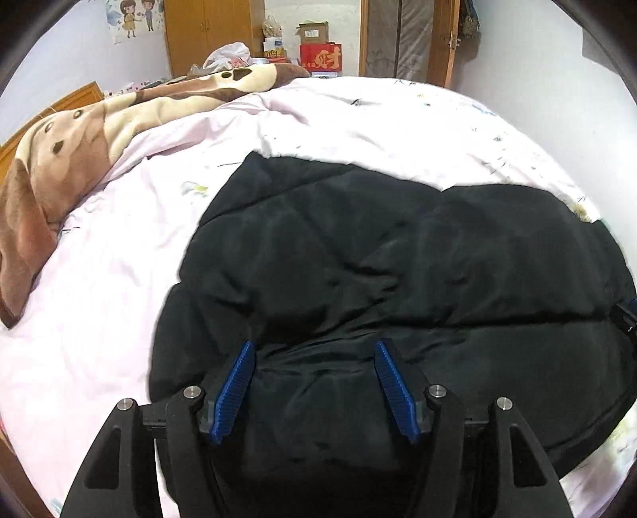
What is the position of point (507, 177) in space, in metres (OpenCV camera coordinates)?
(0.356, -0.190, 0.328)

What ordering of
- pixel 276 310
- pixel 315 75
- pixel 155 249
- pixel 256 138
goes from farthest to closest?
pixel 315 75 > pixel 256 138 > pixel 155 249 > pixel 276 310

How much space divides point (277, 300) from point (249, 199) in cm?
7.9

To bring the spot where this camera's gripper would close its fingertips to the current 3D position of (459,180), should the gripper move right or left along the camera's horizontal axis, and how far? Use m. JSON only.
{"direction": "right", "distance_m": 0.234}

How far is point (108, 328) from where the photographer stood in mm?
208

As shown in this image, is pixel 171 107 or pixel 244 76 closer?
pixel 171 107

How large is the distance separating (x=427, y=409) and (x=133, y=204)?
47.5 cm

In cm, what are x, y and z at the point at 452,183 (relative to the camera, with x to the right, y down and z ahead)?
(21.5, -15.2, 32.7)

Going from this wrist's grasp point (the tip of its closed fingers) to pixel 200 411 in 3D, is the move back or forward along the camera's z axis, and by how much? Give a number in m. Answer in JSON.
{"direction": "back", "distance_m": 0.066}

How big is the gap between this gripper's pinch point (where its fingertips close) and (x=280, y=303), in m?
0.03

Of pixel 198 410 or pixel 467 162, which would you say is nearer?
pixel 198 410

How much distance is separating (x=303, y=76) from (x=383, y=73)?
2.02 m

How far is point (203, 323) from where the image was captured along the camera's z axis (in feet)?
0.43

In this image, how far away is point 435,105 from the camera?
59.3 cm

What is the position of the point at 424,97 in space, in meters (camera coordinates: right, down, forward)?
(0.404, -0.684, 0.671)

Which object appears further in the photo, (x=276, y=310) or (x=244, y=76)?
(x=244, y=76)

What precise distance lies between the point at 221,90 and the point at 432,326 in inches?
34.22

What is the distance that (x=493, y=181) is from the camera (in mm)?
329

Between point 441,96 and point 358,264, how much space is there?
1.03 meters

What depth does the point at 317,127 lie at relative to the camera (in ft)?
1.40

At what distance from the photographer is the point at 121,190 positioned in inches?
14.57

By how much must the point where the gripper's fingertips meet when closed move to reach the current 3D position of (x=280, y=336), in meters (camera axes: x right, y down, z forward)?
(-0.020, -0.003, 0.006)

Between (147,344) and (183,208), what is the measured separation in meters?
0.20

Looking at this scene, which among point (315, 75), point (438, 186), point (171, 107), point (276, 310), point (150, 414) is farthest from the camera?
point (315, 75)

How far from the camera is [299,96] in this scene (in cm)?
50.3

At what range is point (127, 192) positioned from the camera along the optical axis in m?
0.36

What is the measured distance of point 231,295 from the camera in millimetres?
136
